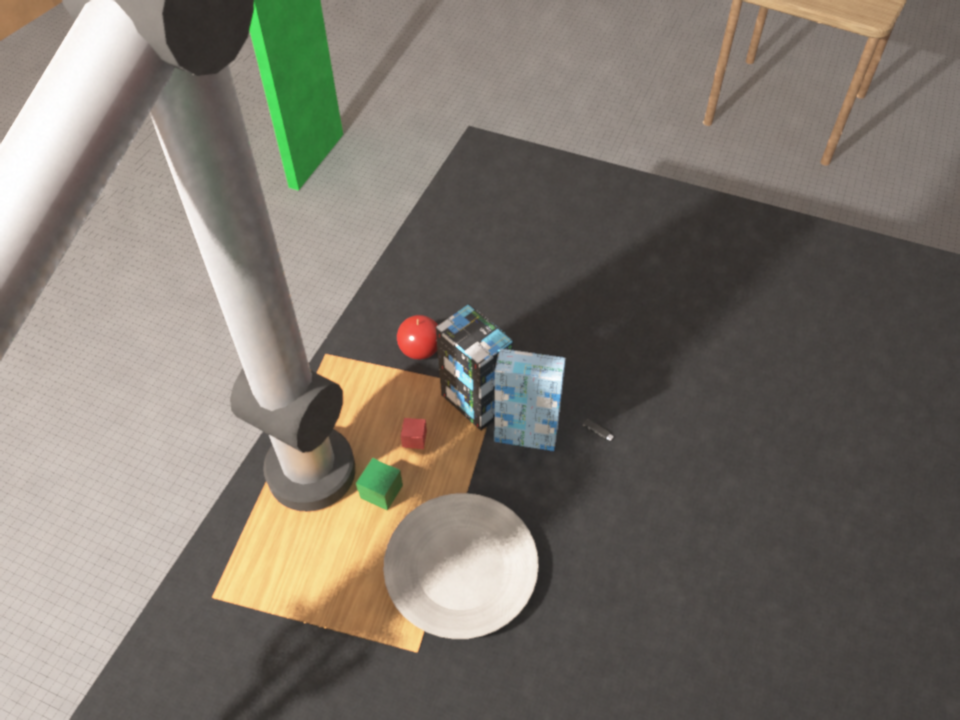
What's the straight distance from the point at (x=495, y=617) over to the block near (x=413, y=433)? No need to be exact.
0.29 metres

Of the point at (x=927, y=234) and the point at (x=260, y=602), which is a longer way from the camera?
the point at (x=927, y=234)

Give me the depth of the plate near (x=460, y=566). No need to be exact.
1.15 metres

